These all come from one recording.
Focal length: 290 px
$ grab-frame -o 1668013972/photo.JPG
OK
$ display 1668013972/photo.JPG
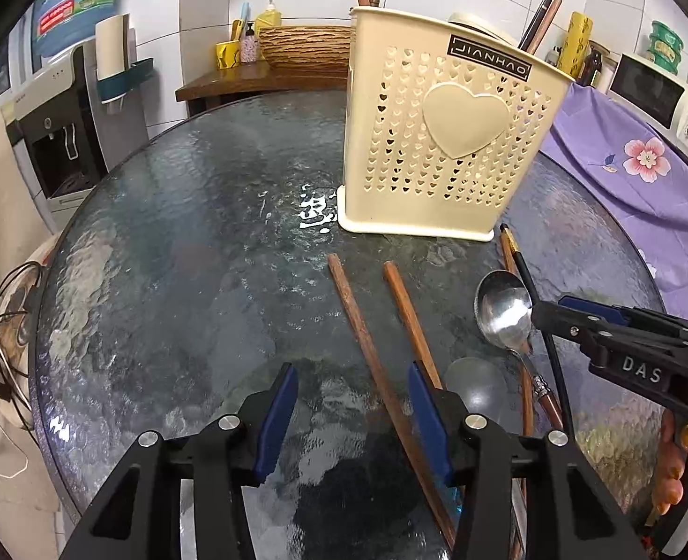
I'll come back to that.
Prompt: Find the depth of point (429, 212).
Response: 0.202 m

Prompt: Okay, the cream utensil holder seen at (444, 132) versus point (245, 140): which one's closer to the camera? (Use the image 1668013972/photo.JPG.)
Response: The cream utensil holder seen at (444, 132)

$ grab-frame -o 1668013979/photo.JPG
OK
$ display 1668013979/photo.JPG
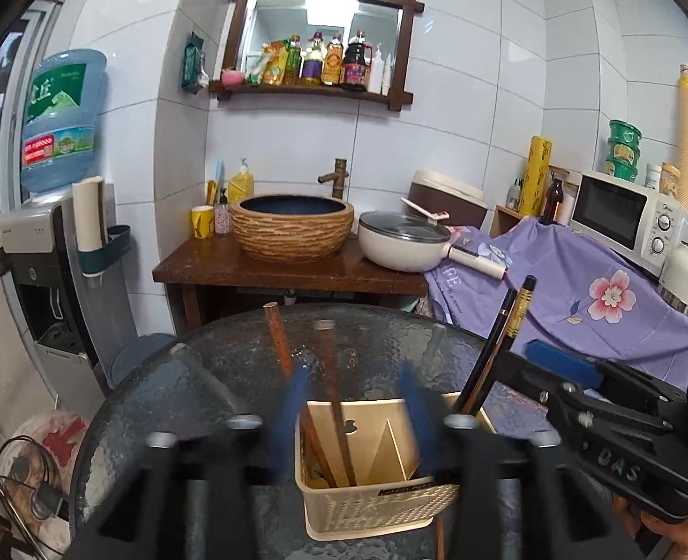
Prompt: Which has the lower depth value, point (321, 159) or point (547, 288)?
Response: Point (547, 288)

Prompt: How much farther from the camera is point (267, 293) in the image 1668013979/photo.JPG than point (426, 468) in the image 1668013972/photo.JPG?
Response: 0.956 m

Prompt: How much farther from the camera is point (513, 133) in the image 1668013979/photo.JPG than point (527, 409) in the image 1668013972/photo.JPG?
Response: 0.906 m

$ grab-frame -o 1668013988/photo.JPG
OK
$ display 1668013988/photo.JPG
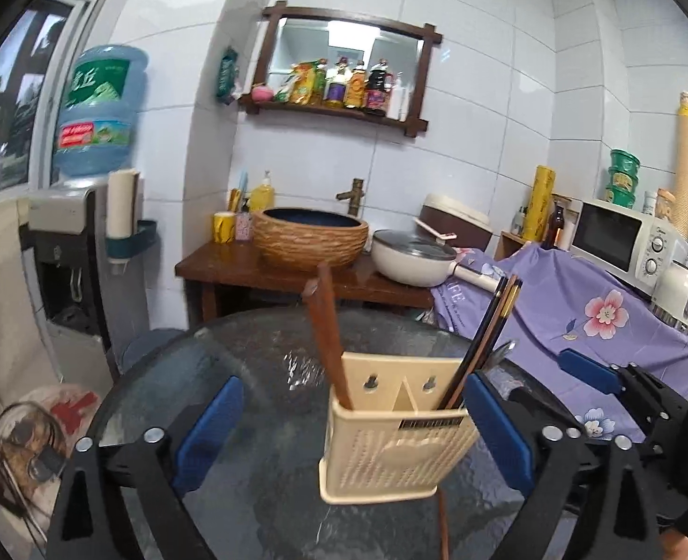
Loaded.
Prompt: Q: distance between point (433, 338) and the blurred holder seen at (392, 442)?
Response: 0.450 m

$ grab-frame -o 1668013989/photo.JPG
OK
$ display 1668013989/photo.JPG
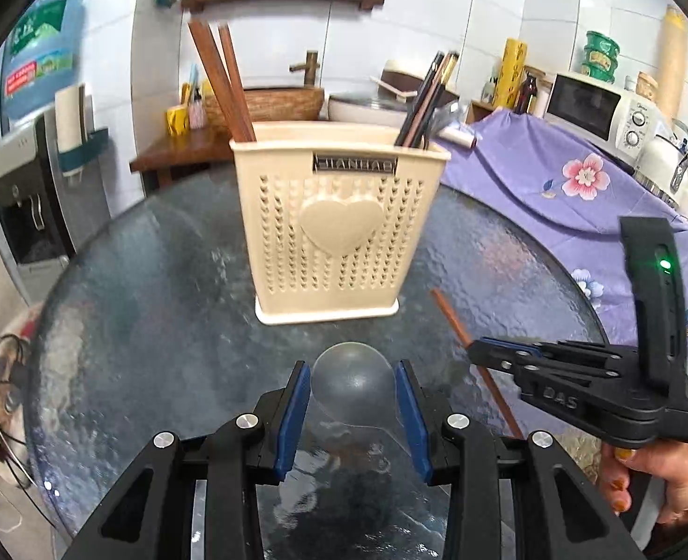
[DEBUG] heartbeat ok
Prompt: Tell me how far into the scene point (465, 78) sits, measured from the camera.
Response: 0.994 m

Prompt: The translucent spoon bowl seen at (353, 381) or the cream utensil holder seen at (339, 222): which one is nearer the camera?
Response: The translucent spoon bowl

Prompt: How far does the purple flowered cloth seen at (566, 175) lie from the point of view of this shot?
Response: 0.625 m

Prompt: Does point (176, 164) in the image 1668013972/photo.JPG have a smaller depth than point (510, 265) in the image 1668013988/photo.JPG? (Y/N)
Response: Y

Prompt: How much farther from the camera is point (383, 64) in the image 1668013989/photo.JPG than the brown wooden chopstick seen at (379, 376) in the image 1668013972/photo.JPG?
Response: 0.796 m

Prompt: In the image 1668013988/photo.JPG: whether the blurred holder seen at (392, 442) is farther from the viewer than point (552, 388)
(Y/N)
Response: N

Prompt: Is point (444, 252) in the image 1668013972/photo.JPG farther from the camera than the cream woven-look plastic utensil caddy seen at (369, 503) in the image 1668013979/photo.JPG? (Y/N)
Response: Y

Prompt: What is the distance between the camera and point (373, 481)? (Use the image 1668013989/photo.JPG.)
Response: 0.155 m

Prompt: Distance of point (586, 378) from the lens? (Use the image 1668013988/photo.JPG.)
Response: 0.145 m

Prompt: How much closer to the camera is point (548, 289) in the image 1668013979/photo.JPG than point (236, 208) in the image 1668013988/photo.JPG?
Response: 0.353 m

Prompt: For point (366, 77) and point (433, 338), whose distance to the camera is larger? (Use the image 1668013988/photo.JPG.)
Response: Point (366, 77)

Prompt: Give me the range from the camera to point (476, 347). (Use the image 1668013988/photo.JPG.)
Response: 0.252 m

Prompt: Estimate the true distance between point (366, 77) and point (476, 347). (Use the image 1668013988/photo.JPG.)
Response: 1.096 m

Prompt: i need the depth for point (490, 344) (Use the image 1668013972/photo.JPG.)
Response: 0.162 m

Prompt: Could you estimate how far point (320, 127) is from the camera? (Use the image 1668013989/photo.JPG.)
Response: 0.207 m

